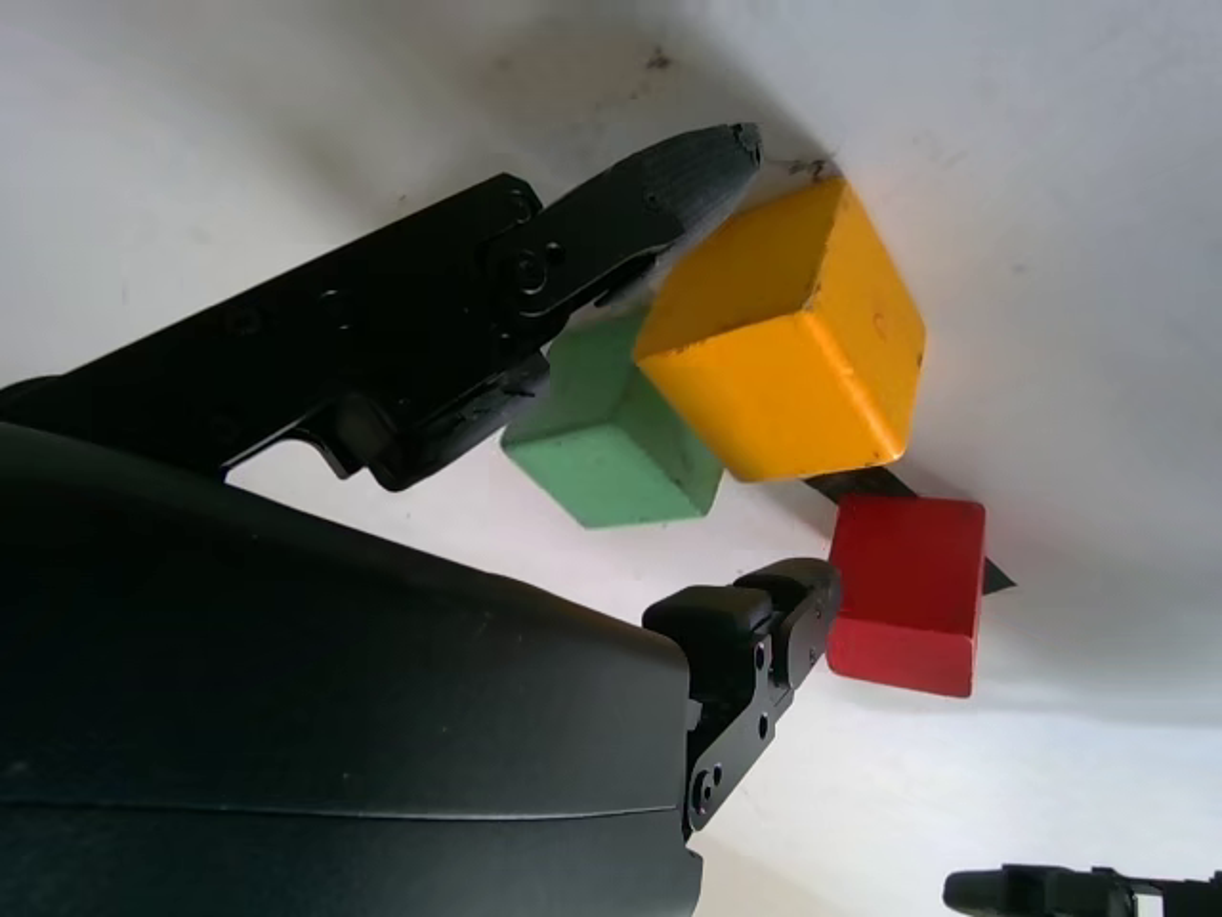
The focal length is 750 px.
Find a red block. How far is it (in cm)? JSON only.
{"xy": [905, 553], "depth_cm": 23.9}
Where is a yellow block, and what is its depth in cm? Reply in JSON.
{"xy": [783, 335], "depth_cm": 15.3}
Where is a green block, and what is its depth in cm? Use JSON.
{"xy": [600, 444], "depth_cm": 20.9}
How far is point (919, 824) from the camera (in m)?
0.517
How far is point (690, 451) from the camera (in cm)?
22.3
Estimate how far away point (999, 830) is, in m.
0.472
